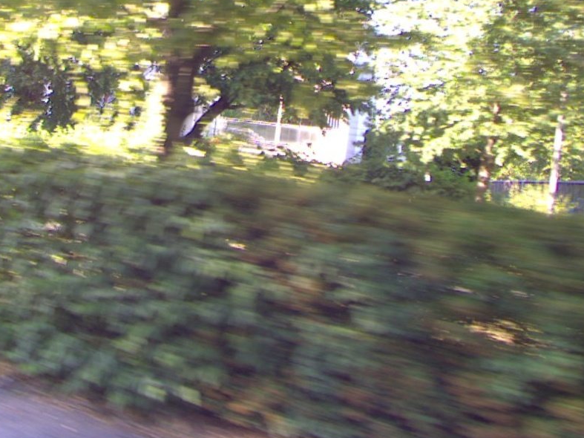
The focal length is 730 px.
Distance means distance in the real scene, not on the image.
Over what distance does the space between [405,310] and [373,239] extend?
13.7 inches

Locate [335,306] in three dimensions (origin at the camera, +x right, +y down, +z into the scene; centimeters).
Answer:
(19, 41, 367)

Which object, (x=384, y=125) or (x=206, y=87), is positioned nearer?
(x=206, y=87)

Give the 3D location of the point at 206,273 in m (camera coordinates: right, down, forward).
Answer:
(-0.43, 0.27, 3.70)

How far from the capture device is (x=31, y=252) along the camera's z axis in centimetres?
423

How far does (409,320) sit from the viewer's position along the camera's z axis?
3490 millimetres

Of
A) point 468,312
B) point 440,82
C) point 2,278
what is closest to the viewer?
point 468,312

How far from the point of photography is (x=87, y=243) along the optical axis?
4.31 metres

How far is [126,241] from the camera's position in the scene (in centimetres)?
395

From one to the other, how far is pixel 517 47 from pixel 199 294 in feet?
17.5

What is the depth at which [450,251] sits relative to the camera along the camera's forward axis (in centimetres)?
349

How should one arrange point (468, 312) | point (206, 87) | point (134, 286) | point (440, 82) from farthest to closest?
point (440, 82) > point (206, 87) > point (134, 286) > point (468, 312)

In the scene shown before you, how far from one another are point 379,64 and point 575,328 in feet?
11.5

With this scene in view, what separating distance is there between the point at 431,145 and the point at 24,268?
48.5 ft

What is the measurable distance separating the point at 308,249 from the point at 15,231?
1.79m

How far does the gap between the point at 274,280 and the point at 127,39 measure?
289 cm

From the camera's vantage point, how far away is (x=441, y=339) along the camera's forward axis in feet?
12.0

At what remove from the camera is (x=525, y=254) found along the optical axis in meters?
3.53

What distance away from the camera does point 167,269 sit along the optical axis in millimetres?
3832

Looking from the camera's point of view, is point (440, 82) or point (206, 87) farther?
point (440, 82)

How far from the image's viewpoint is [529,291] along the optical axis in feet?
11.1

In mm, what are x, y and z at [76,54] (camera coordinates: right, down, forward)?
(-1772, -1311, 5824)

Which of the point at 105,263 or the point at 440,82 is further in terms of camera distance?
the point at 440,82
